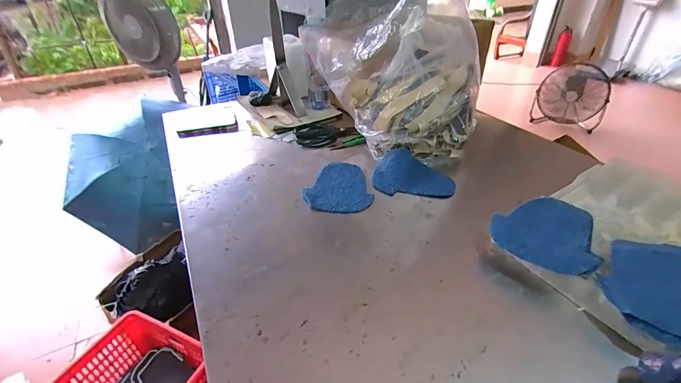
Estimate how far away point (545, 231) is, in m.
0.457
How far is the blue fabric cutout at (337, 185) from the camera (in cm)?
61.4
